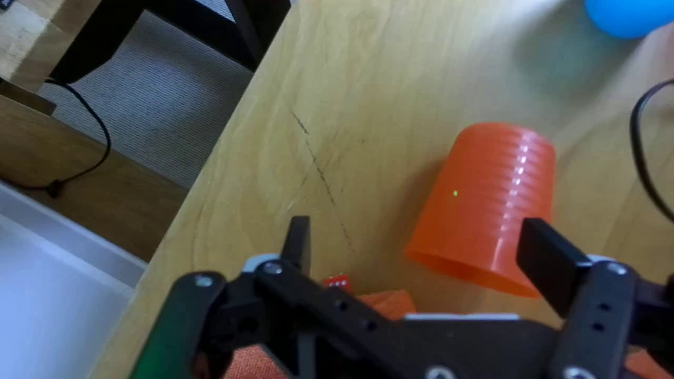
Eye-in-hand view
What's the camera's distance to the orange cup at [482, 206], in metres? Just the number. 0.196
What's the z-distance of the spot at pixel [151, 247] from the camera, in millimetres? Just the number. 1031
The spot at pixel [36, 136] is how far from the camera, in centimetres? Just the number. 106.7
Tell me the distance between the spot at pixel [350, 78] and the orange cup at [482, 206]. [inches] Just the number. 5.2
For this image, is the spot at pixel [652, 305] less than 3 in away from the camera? No
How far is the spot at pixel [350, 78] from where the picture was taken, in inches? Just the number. 10.6
